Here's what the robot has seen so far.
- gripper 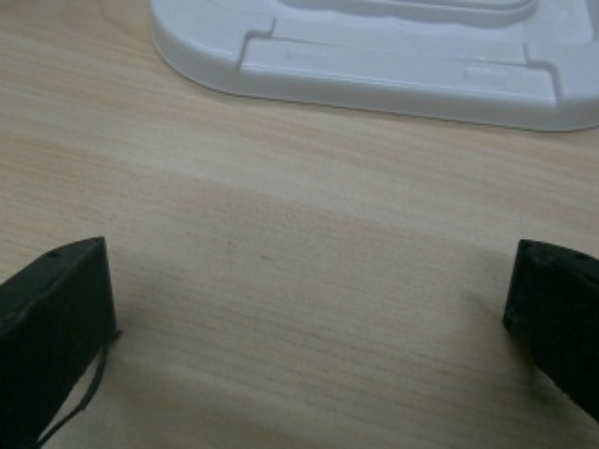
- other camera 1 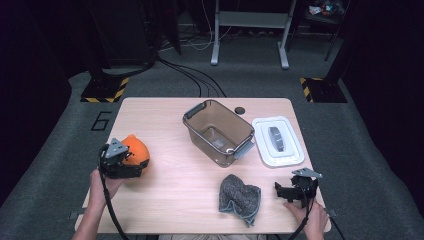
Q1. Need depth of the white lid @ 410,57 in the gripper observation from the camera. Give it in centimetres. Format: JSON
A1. {"estimate_cm": 12.7}

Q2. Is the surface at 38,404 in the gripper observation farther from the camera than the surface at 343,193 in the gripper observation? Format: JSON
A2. {"estimate": false}

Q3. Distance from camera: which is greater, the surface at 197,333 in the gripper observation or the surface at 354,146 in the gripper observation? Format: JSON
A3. {"estimate": "surface at 354,146 in the gripper observation"}

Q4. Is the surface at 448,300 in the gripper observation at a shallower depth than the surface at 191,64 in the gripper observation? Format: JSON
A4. {"estimate": true}

